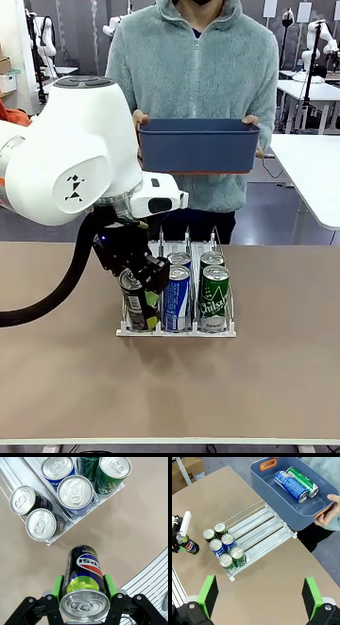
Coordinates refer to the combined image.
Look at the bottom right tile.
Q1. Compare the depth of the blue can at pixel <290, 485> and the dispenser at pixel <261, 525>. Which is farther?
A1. The dispenser

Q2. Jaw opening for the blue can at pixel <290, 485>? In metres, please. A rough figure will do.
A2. 0.06 m

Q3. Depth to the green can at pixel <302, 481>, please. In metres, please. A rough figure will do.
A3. 0.55 m

